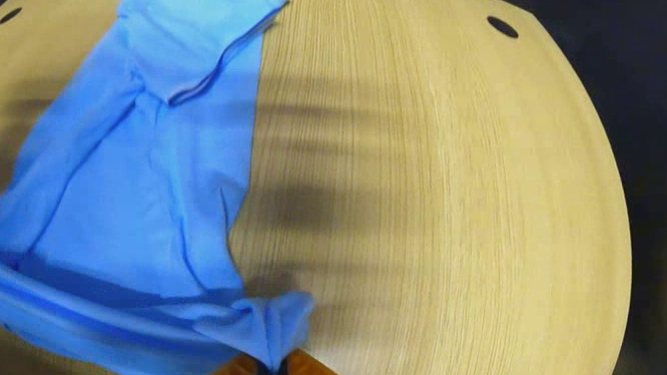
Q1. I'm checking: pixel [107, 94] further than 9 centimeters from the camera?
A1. yes

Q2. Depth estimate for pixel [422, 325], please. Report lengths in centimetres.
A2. 19.0

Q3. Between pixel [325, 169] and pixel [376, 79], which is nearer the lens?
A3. pixel [325, 169]

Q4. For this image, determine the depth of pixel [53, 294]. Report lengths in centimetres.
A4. 13.1

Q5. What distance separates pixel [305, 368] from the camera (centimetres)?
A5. 11.5

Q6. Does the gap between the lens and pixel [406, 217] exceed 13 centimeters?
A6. yes

